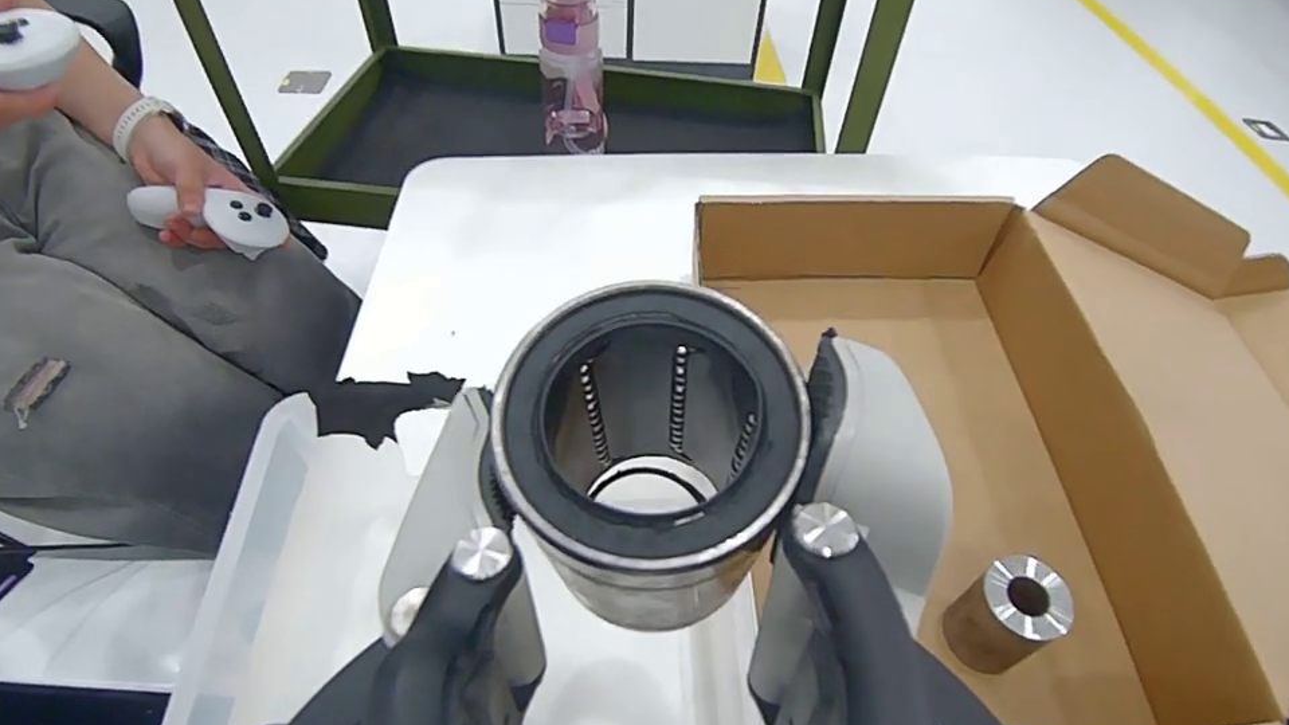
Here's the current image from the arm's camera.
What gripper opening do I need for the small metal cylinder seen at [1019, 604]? 1.4 inches
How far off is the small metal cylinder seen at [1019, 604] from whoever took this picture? 11.2 inches
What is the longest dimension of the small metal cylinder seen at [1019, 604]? 2.4 inches
